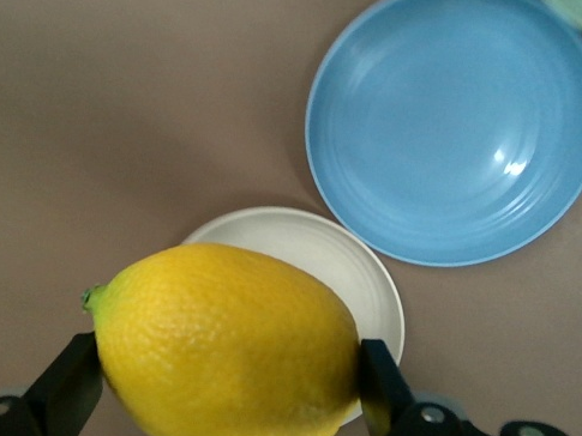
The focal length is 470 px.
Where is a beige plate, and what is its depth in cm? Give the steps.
Location: (359, 266)
Endpoints: (224, 214), (404, 314)
Span in pixels = √((404 − 224)² + (314 − 214)²) = 206 px
True span ≈ 16.0 cm
Distance = focal length × true span ÷ span in pixels = 470 × 16.0 ÷ 206 = 36.5 cm
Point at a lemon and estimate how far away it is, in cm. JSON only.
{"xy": [232, 356], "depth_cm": 12.2}
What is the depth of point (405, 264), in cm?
36.9
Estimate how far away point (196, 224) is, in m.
0.385
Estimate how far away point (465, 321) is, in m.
0.371
